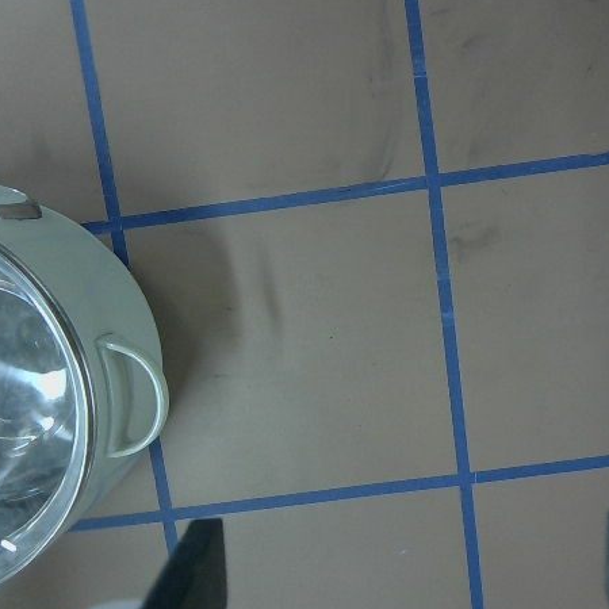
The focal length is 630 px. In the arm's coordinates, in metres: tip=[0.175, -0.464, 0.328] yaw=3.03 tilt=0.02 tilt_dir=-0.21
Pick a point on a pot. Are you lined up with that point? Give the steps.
Pot: pixel (46, 383)
Spot straight below the gripper: (388, 331)
Offset right in the picture: about -0.244 m
Offset up in the picture: about -0.025 m
Picture right, in the arm's axes = (cos(yaw), sin(yaw)) = (cos(3.03), sin(3.03)) = (-0.994, 0.111)
Picture up, in the arm's axes = (-sin(yaw), cos(yaw)) = (-0.111, -0.994)
Move = offset right * picture right + offset up * picture up = -0.244 * (-0.994, 0.111) + (-0.025) * (-0.111, -0.994) = (0.245, -0.002) m
Target = tip + move = (0.175, -0.464) + (0.245, -0.002) = (0.420, -0.466) m
Distance to move = sqrt(0.245^2 + (-0.002)^2) = 0.245 m
Lined up (within 0.02 m)? 0.245 >= 0.02, so no
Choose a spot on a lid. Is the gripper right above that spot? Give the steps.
Lid: pixel (7, 390)
Spot straight below the gripper: (388, 331)
Offset right in the picture: about -0.270 m
Offset up in the picture: about -0.029 m
Picture right, in the arm's axes = (cos(yaw), sin(yaw)) = (cos(3.03), sin(3.03)) = (-0.994, 0.111)
Picture up, in the arm's axes = (-sin(yaw), cos(yaw)) = (-0.111, -0.994)
Move = offset right * picture right + offset up * picture up = -0.270 * (-0.994, 0.111) + (-0.029) * (-0.111, -0.994) = (0.272, -0.001) m
Target = tip + move = (0.175, -0.464) + (0.272, -0.001) = (0.447, -0.465) m
Distance to move = sqrt(0.272^2 + (-0.001)^2) = 0.272 m
Lined up (within 0.02 m)? 0.272 >= 0.02, so no
